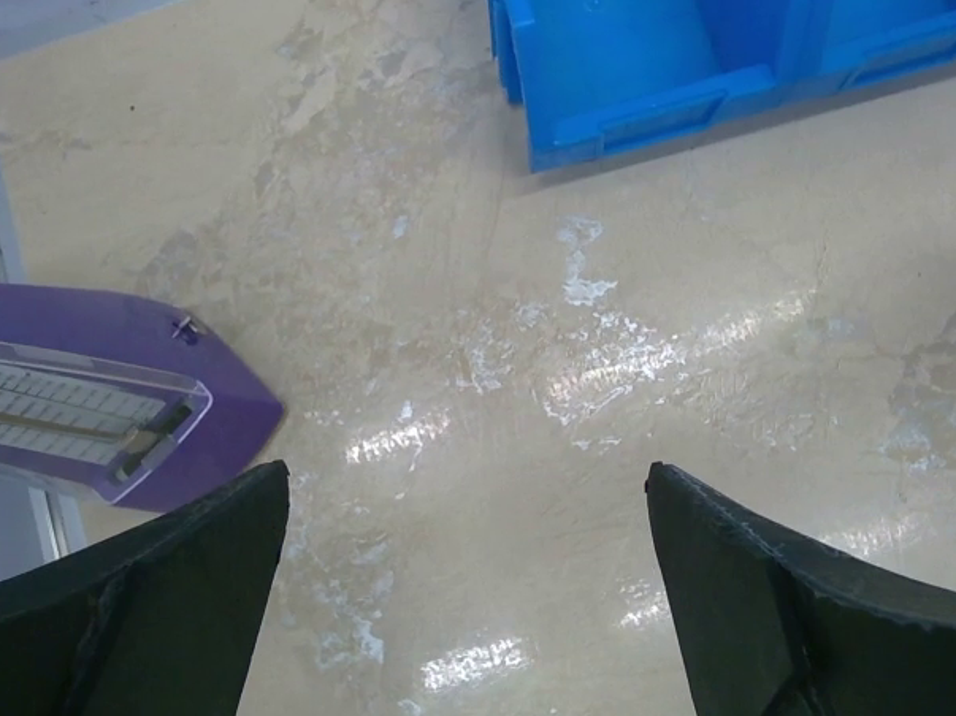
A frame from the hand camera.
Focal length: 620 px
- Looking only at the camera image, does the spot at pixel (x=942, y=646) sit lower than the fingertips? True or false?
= True.
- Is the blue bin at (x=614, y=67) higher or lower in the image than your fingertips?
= Higher.
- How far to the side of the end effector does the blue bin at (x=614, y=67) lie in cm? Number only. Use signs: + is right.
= 8.4
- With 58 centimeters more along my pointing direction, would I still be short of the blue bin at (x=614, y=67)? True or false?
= False.
